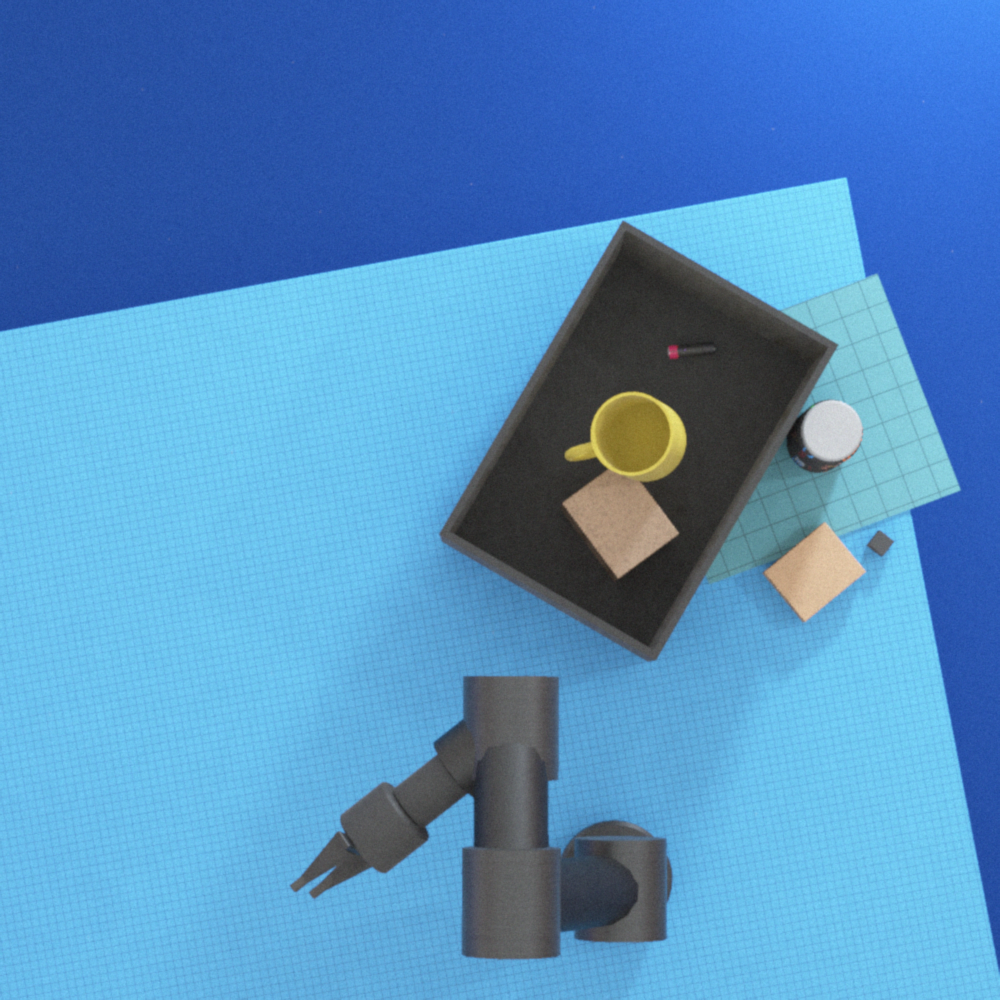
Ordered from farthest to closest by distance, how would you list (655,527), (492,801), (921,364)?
(921,364) > (655,527) > (492,801)

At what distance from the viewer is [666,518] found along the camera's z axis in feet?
10.632

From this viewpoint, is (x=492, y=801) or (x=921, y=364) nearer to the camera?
(x=492, y=801)

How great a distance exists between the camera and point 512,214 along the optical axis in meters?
3.984

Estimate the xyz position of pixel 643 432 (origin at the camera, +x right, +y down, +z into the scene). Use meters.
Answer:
(0.152, -0.071, 3.236)

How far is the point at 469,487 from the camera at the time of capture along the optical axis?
10.414 ft

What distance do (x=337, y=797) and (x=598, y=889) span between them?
1.367 ft

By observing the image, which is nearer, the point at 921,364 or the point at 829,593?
the point at 829,593

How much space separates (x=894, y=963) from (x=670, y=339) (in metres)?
0.721

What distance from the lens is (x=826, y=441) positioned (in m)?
3.196

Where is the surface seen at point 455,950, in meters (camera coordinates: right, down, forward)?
(-0.048, 0.488, 3.317)

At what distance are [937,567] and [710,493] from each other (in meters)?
0.708

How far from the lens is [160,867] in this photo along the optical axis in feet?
10.898

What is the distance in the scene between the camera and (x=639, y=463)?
3.235 meters

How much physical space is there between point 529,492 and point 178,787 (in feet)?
1.637

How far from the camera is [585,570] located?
333.6 centimetres

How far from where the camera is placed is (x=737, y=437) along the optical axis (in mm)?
3345
